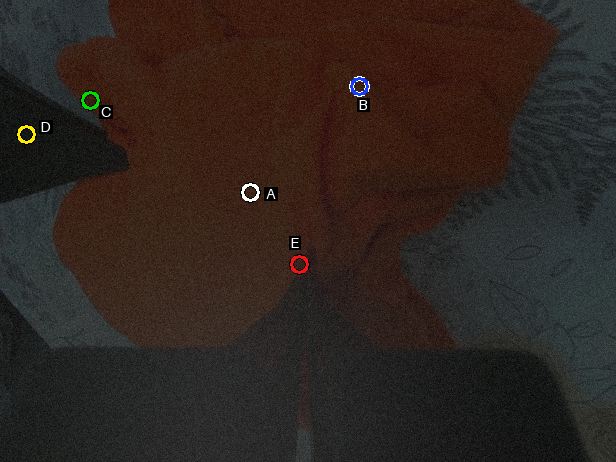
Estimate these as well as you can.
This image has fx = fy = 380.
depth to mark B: 0.129 meters
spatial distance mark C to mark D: 0.037 meters
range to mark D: 0.196 meters
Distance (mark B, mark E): 0.068 meters
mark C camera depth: 0.205 meters
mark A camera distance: 0.156 meters
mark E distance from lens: 0.146 meters
